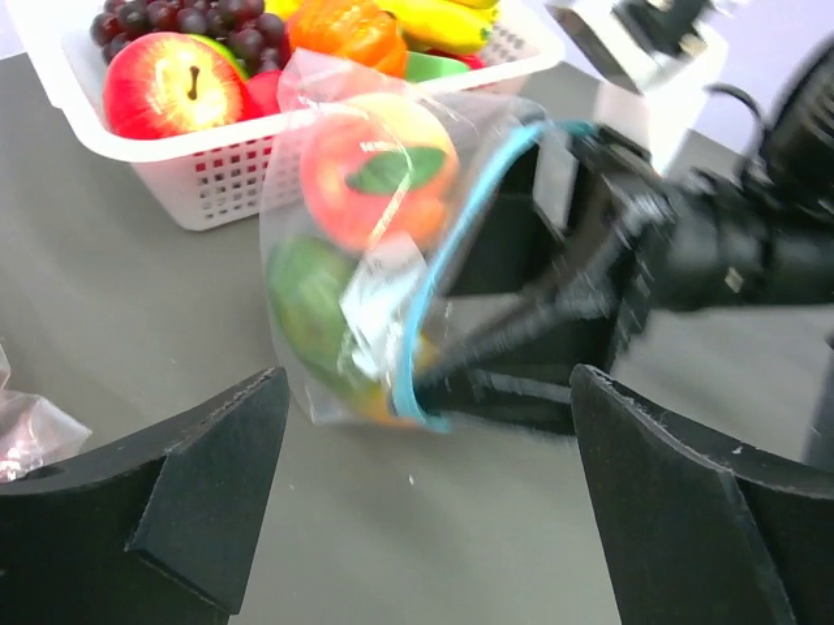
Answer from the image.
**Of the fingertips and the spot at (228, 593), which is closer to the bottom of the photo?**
The spot at (228, 593)

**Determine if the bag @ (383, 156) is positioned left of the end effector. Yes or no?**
Yes

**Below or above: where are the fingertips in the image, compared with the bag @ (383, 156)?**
Below

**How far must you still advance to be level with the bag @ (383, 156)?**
11.2cm

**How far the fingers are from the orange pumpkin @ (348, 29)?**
25.9cm

